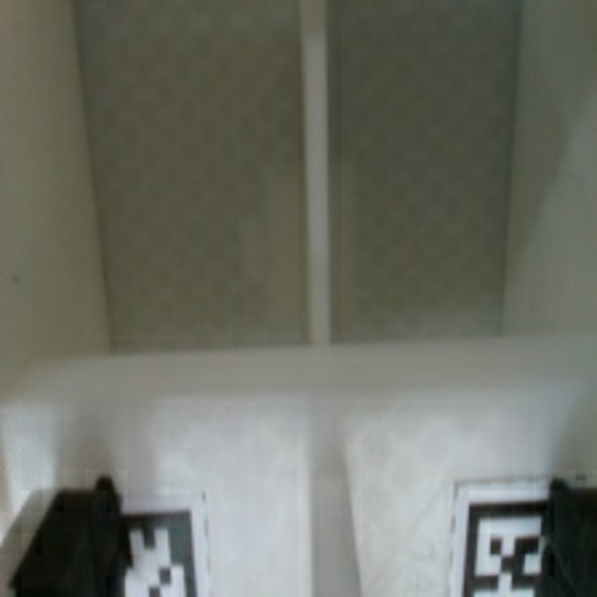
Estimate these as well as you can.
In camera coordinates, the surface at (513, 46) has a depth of 4.7 inches.
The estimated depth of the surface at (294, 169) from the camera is 4.9 inches.
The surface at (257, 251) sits 5.1 inches from the camera.
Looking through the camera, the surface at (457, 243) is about 5.1 inches away.
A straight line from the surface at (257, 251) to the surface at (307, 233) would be 0.6 inches long.
